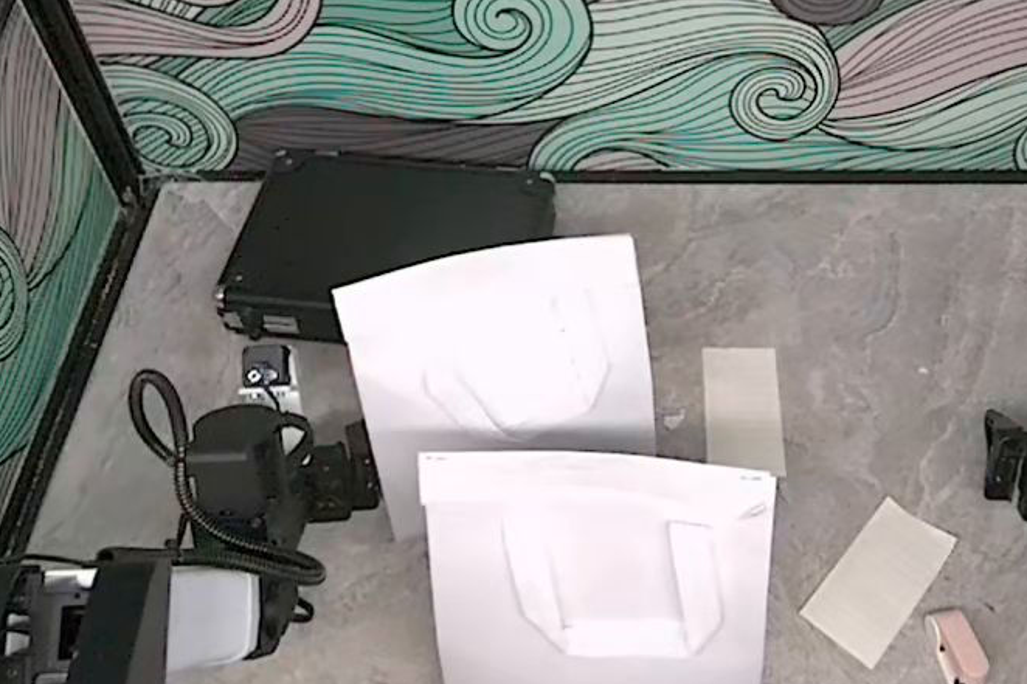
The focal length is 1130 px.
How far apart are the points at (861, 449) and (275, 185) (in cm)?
63.7
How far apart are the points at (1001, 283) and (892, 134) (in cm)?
20.7
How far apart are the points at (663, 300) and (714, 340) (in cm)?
7.0
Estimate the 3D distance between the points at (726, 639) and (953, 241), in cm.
57.5
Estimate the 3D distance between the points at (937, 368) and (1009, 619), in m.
0.25
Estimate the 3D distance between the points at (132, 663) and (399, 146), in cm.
81.8
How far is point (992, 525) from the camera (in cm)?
97.0
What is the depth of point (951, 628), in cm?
88.0
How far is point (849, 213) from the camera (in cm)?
121.4
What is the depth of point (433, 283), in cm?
83.3
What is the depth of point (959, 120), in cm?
122.9
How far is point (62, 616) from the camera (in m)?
0.52
